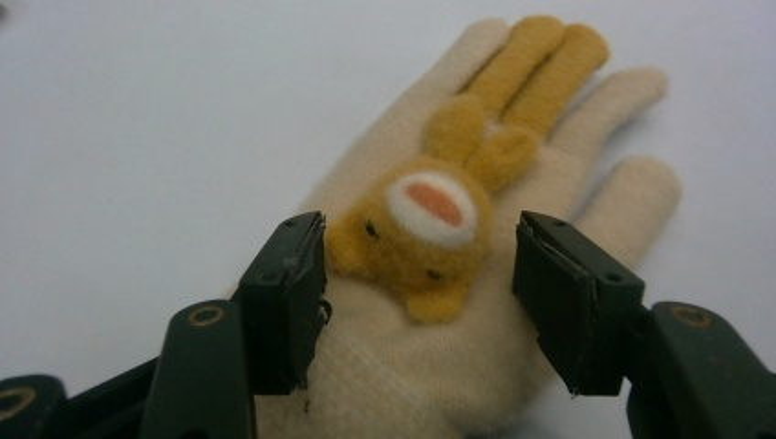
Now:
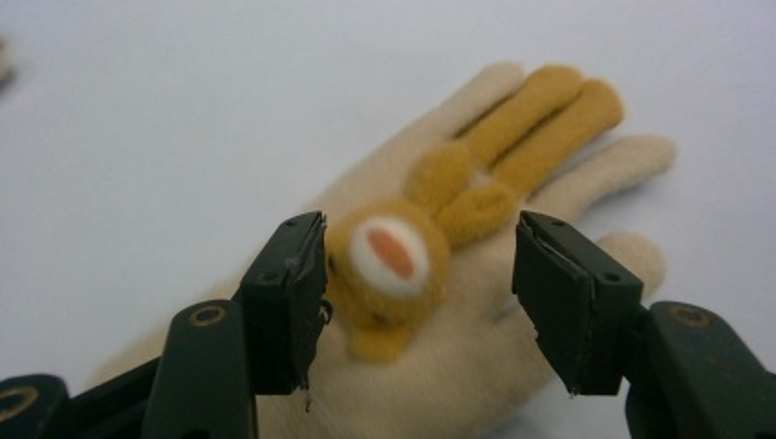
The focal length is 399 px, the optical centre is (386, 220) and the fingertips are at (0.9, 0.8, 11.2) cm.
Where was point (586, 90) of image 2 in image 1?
[570, 34]
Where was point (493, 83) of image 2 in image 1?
[482, 39]
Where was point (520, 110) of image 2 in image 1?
[516, 59]
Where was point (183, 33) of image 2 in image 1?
out of view
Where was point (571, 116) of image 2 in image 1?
[564, 58]
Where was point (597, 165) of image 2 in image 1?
[601, 100]
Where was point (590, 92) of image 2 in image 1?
[574, 35]
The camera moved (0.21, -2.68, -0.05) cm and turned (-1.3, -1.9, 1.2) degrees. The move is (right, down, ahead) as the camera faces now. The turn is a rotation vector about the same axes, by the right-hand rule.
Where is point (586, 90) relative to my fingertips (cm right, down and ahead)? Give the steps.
In image 1: (570, 34)
Lens distortion: small
Without the rotation = (570, 34) rotated by (1.3, 1.9, -1.2) degrees = (584, 16)
Shift in y = 16 − 90 = -74 px
Pixels from centre = 16 − 220 = -204 px
Depth = (focal length × move down − pixels from centre × move ahead) / shift = (399 × (-2.68) − (-204) × (-0.05)) / (-74) = (-1069.32 − 10.2) / (-74) = -1079.52 / (-74) = 14.6 cm
Right of the camera = (x − centre x) × depth / focal length = (586 − 386) × 14.6 / 399 = 7.3 cm
Down from the camera = (y − centre y) × depth / focal length = (90 − 220) × 14.6 / 399 = -4.8 cm
From the fingertips = (right, down, depth) − fingertips = (7.3, -4.8, 14.6) − (0.9, 0.8, 11.2) = (6.4, -5.6, 3.4) cm
Between the fingers? no
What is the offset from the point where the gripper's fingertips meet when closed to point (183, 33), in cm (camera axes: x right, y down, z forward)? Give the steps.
In image 1: out of view, so can't triangulate
Estimated depth ≈ 18.8 cm
Right of the camera ≈ -9.7 cm
Down from the camera ≈ -8.9 cm
From the fingertips = (right, down, depth) − fingertips = (-9.7, -8.9, 18.8) − (0.9, 0.8, 11.2) = (-10.6, -9.7, 7.6) cm
Between the fingers? no
